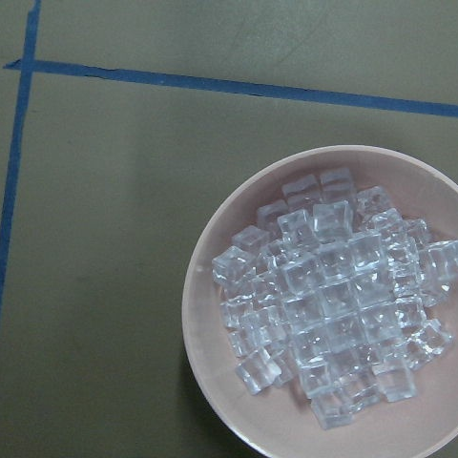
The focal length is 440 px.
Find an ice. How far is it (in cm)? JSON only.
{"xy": [258, 371], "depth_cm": 31.9}
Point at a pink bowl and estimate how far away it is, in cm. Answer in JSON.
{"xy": [275, 422], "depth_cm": 30.3}
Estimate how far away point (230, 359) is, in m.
0.318
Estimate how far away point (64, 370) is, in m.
0.364
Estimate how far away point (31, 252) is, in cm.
36.5
